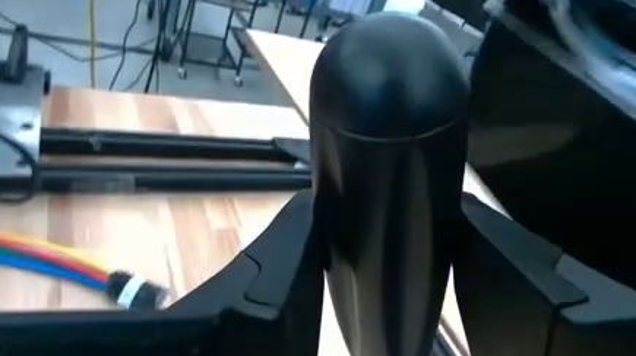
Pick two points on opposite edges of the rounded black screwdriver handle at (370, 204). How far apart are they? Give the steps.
Physical size ≈ 2.7 cm
Opposite edges: (315, 204), (458, 204)
Apparent size = 458 - 315 = 143 px
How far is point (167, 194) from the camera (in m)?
0.453
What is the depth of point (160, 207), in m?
0.434
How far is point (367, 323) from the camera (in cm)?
9.6
